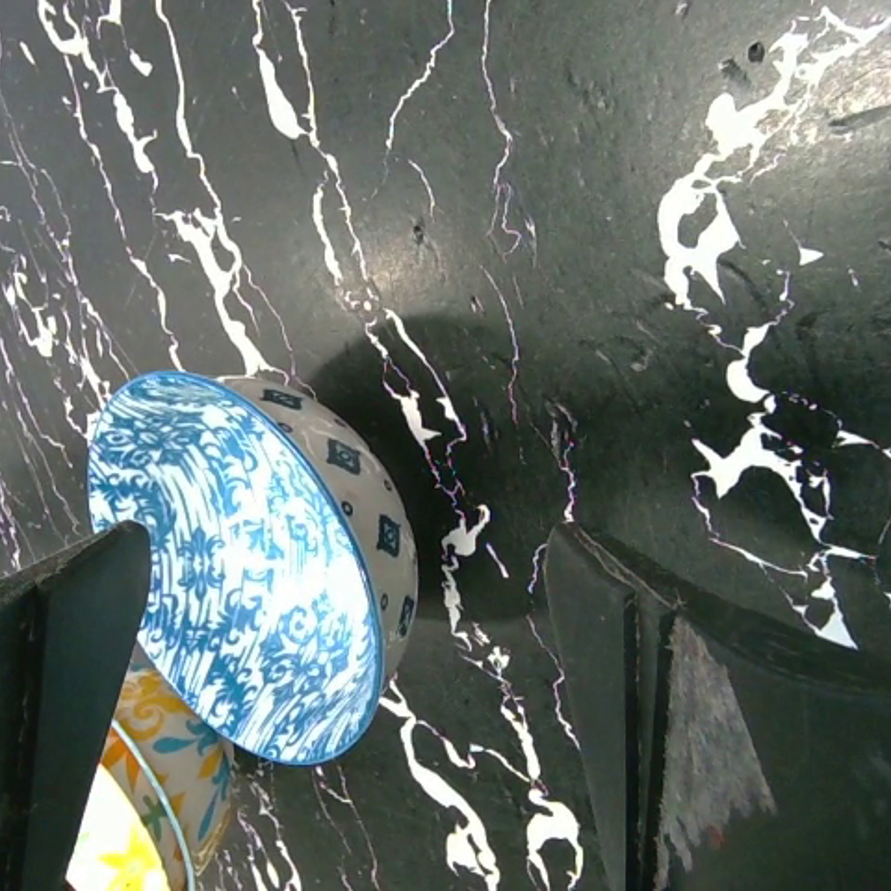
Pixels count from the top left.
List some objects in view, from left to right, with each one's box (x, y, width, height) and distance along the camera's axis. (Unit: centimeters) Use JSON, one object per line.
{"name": "blue patterned bowl", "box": [87, 371, 297, 394], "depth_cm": 25.3}
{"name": "yellow floral bowl", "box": [102, 648, 130, 243], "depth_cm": 28.7}

